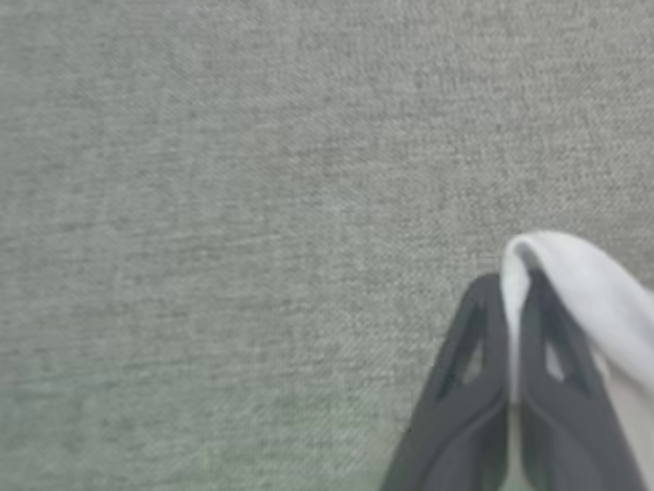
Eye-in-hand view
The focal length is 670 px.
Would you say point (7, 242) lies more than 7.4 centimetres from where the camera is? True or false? true
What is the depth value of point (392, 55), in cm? 13.9 centimetres
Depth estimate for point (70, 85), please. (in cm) 15.4 centimetres
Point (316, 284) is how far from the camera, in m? 0.118 metres
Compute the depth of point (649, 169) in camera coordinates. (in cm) 11.2 centimetres
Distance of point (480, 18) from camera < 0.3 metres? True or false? true
